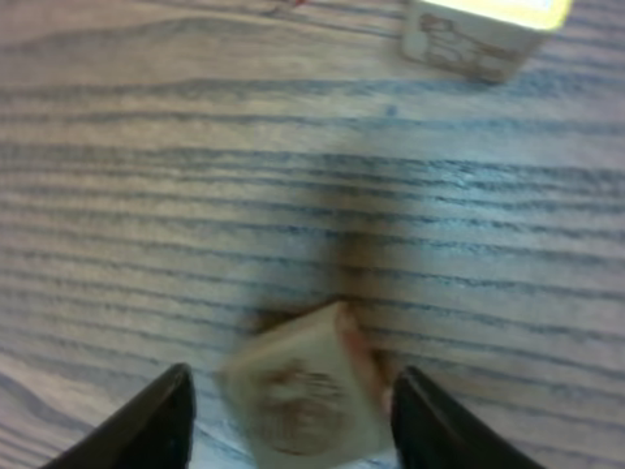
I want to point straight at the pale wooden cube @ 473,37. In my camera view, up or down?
Up
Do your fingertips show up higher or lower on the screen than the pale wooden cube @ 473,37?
Lower
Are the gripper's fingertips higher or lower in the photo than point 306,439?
Higher
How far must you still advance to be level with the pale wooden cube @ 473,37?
Approx. 3.2 centimeters
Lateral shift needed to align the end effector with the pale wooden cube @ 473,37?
4.1 centimeters to the right
